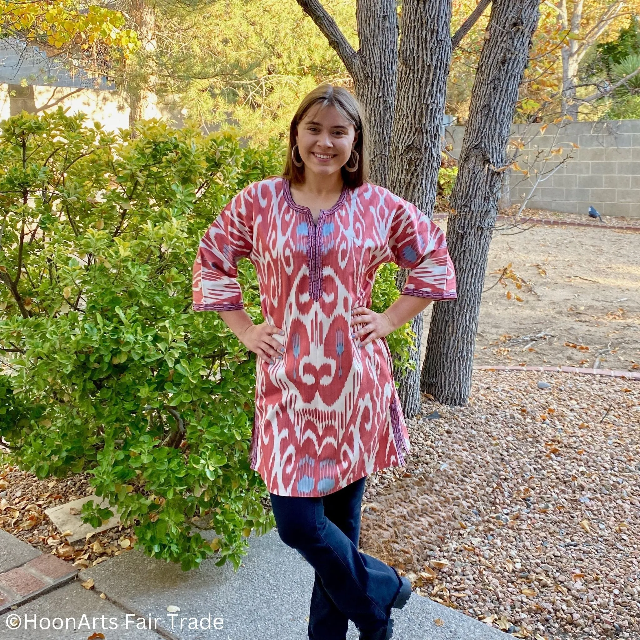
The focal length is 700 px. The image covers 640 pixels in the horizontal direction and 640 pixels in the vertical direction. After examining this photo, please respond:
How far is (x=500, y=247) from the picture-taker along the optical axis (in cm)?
1208

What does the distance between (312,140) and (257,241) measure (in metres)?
0.34

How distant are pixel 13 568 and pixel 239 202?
191cm

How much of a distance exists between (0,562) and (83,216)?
1.59 m

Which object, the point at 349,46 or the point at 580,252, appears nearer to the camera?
the point at 349,46

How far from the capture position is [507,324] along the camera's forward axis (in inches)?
314

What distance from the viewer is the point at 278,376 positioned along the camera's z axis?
2.06 m

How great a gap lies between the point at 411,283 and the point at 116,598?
1.66 metres

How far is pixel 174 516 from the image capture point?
2.68 meters

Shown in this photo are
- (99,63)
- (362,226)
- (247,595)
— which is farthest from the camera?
(99,63)

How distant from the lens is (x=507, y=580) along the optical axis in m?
2.99

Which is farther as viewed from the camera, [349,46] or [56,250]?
[349,46]

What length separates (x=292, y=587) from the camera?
2.81 m

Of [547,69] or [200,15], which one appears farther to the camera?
[200,15]

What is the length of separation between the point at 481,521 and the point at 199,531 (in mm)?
1361

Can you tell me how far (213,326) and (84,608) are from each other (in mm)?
1166

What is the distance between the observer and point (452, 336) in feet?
15.8

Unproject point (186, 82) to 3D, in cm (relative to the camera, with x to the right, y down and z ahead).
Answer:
(-235, -418, 1240)

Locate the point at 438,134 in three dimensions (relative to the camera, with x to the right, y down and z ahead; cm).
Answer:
(70, -109, 414)

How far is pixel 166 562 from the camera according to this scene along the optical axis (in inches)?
114

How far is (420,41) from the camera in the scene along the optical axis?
4020 millimetres

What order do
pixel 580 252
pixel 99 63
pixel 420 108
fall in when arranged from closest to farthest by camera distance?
pixel 420 108 < pixel 580 252 < pixel 99 63

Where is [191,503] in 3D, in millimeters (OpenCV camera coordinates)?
(-504, 721, 2770)
